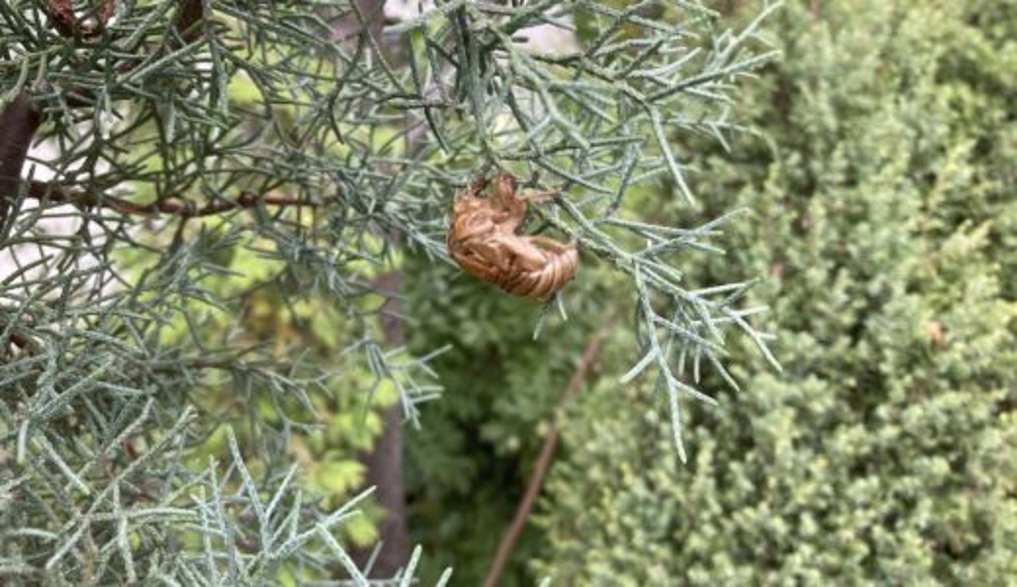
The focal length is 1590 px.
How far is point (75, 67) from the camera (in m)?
0.337
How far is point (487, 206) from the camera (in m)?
0.314
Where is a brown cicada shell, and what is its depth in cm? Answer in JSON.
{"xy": [503, 243], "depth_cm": 30.9}
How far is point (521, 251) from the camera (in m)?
0.309
